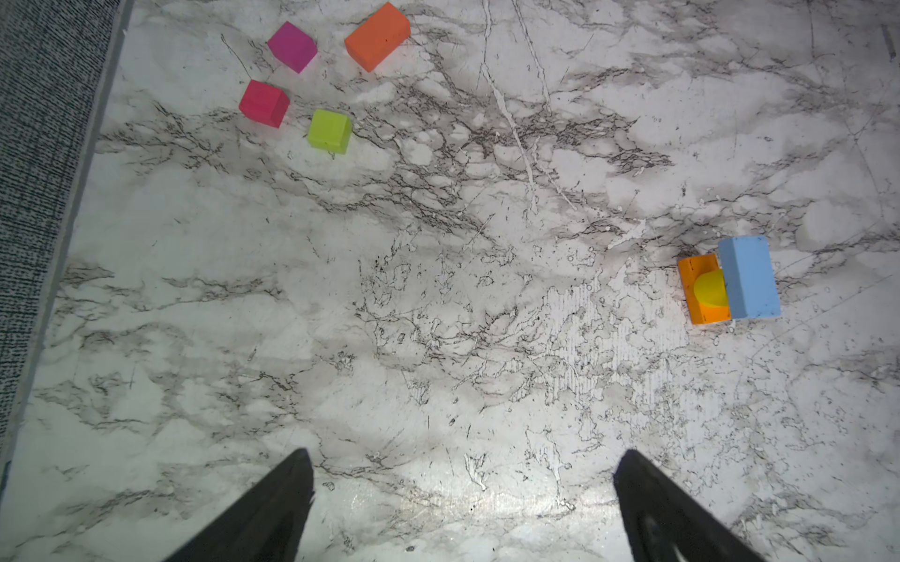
**Question:** If a sheet slid horizontally across the camera's lens and covered the orange base block located at (695,266) before the yellow-green block located at (329,127), which side did it come in from, right or left?
**Answer:** right

**Question:** If a spotlight sweeping sideways lit the magenta block located at (292,45) first and then the light blue block located at (745,258), which way was it moving, right or left?
**Answer:** right

**Question:** Compared with the orange base block located at (695,266), which side edge of the frame is the magenta block located at (292,45) farther from, right or left?
**Answer:** right

**Question:** If every pixel's x is replaced by the image width minus x, which side of the light blue block located at (745,258) does the yellow-green block located at (329,127) land on, left or right?
**Answer:** right

**Question:** In top-left-origin pixel coordinates, would checking whether the y of the orange base block located at (695,266) is below the y of the yellow-green block located at (329,127) numerically return true?
**Answer:** no

